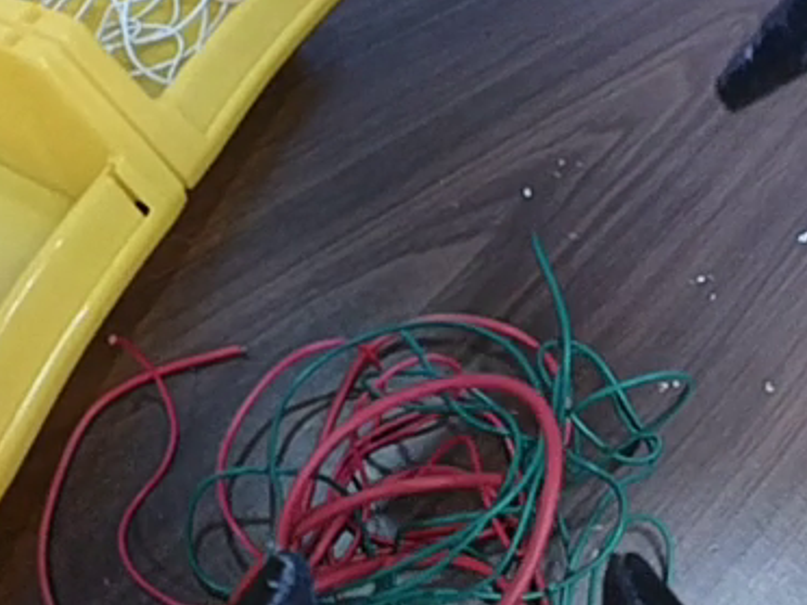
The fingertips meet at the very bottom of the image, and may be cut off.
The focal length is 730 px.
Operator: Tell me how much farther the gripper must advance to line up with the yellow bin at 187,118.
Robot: I'd say 15.7 centimetres.
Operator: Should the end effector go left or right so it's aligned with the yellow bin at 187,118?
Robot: Confirmed: left.
